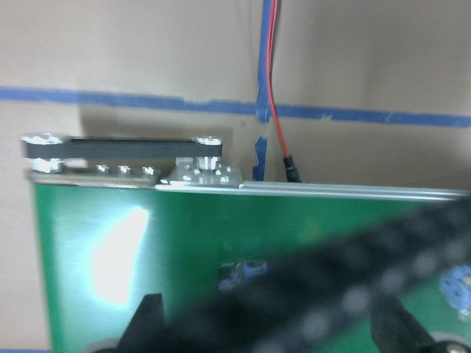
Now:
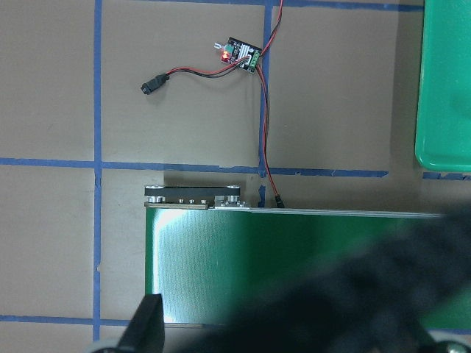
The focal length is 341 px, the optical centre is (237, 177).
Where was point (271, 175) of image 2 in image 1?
[280, 118]
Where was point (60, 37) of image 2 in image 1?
out of view
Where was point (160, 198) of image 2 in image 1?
[61, 163]
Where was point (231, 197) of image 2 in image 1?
[205, 160]
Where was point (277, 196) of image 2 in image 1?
[288, 158]
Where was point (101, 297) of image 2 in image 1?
out of view
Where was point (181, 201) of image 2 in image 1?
[104, 170]
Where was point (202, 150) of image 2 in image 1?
[152, 67]
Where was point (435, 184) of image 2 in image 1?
out of view
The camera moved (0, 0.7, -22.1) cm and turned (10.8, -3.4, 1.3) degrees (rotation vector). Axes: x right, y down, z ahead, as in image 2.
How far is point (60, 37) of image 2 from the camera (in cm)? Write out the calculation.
Match in image 1: out of view, so can't triangulate
Depth by eye ~ 48.4 cm
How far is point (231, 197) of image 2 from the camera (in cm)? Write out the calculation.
Match in image 1: (205, 160)
Lens distortion: small
With the camera's turn undone = (205, 160) rotated by (-10.8, 3.4, -1.3) degrees = (226, 225)
Shift in y = 225 - 197 = 28 px
Pixels from centre = 225 - 177 = 48 px
Depth = (focal length * move down - pixels from centre * move ahead) / shift = (341 * 0.7 - 48 * (-22.1)) / 28 = (238.7 - (-1060.8)) / 28 = 1299.5 / 28 = 46.4 cm
